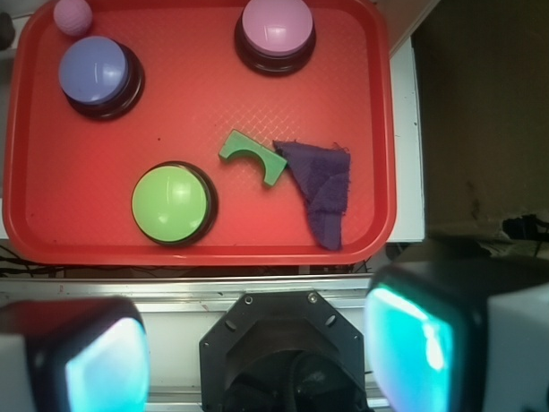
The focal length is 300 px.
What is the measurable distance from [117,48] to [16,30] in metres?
0.161

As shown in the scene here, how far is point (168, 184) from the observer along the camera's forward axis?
26.6 cm

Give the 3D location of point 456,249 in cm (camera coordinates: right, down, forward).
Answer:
(19.6, 4.7, 31.8)

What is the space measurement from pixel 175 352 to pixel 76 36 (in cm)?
35.9

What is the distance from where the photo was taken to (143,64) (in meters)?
0.308

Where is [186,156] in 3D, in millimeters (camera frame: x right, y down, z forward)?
(-91, -52, 302)

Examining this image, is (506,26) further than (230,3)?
No

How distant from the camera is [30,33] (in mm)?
294

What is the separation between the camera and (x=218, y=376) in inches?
9.71

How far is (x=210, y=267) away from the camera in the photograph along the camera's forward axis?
292 millimetres

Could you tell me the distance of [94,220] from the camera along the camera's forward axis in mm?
291

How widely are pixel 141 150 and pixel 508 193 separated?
0.377 meters

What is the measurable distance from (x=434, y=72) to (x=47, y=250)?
45.7cm

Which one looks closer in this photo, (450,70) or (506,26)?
(506,26)

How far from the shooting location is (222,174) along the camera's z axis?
30.3 cm

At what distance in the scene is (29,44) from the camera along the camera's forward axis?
294mm

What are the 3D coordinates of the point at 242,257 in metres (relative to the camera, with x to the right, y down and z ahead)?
(-0.031, 0.050, 0.288)

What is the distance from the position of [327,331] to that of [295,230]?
0.100 metres

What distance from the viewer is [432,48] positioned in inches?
12.83

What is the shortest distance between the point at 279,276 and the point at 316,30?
0.879 ft
